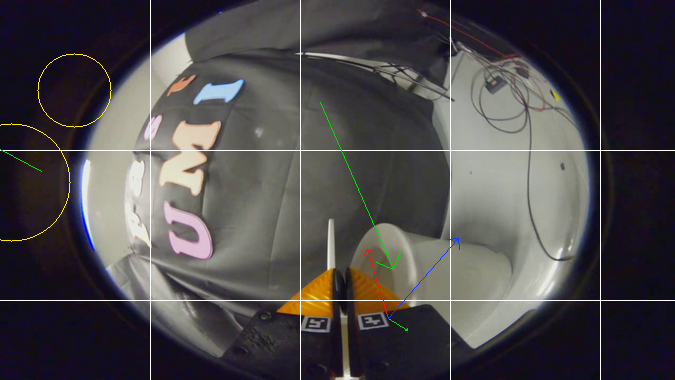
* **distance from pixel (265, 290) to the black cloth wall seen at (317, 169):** 62.1 centimeters
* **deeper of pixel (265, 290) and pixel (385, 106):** pixel (385, 106)
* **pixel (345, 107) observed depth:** 60.1 centimeters
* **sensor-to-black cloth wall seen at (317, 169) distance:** 58.6 centimeters
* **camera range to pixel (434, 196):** 63.1 centimeters
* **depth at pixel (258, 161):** 55.7 centimeters
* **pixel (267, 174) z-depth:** 56.3 centimeters
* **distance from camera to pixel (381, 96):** 64.9 centimeters
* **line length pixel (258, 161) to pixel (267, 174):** 7.0 centimeters
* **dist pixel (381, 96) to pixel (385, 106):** 7.2 centimeters
